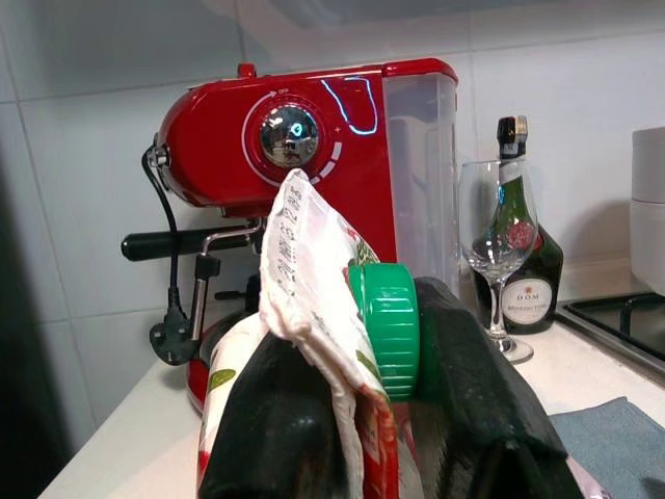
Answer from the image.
(1) If you measured straight from the spot at pixel <173, 478> to the spot at pixel <524, 400> with a ruler, what would you get?
Solution: 307 mm
(2) The dark bottle at pixel <530, 282> — depth?
Solution: 453 mm
(3) Give a pixel on a ribbed green screw cap, and its distance along the optical axis in mm.
Solution: <384, 327>, 74 mm
(4) Can you tell how far the spot at pixel <509, 160> is from the camera?
Solution: 457 mm
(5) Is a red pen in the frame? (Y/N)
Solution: N
(6) Locate the red coffee machine with one point.
Solution: <313, 146>
